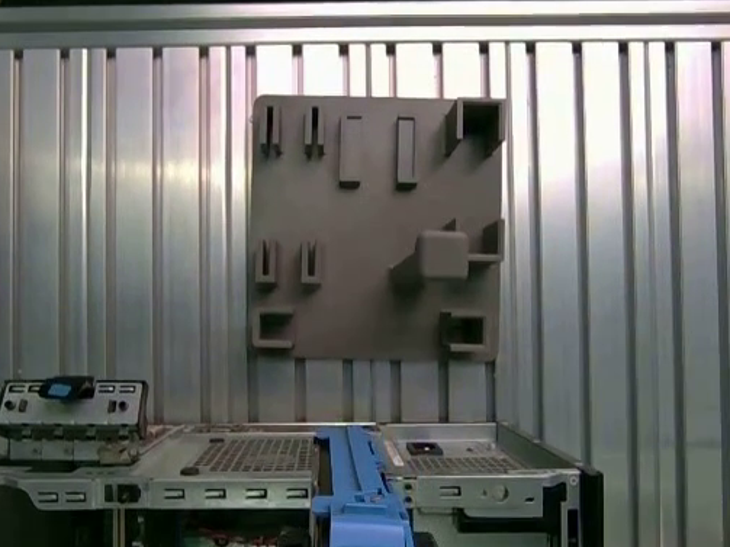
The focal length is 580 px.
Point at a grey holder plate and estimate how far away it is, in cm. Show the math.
Pixel: (376, 228)
Endpoints: (375, 359), (379, 99)
Size in the image = √((379 - 375)² + (359 - 99)²) = 260 px
Actual size ≈ 21.4 cm
Distance from the camera = focal length × actual size / size in the image = 580 × 21.4 / 260 = 47.7 cm
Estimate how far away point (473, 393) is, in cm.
47.8
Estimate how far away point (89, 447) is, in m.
0.35
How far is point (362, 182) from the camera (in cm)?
47.1
